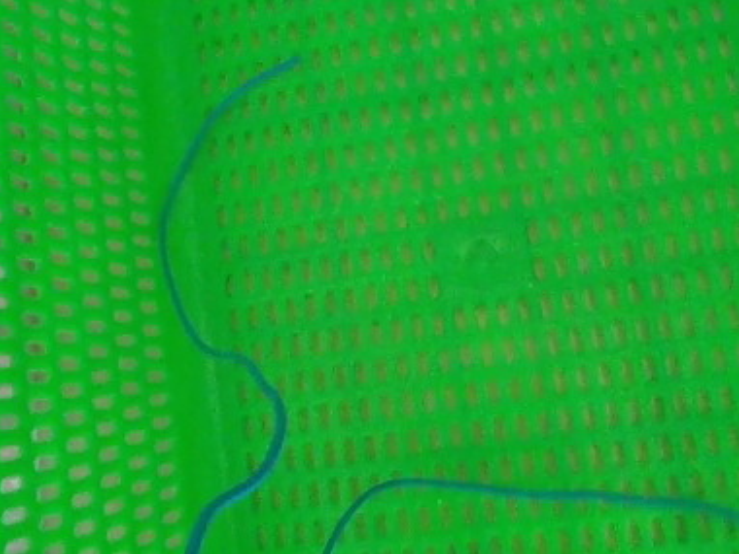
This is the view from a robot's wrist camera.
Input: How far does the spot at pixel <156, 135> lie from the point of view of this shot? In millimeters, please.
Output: The depth is 256 mm.
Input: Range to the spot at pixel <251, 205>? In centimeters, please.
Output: 25.4 cm or so.
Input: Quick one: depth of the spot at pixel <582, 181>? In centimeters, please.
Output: About 23.8 cm from the camera.
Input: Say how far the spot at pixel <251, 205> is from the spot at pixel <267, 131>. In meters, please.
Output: It comes to 0.026 m.
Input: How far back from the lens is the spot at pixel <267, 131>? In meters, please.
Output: Looks like 0.259 m.
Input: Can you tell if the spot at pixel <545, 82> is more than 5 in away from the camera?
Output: Yes
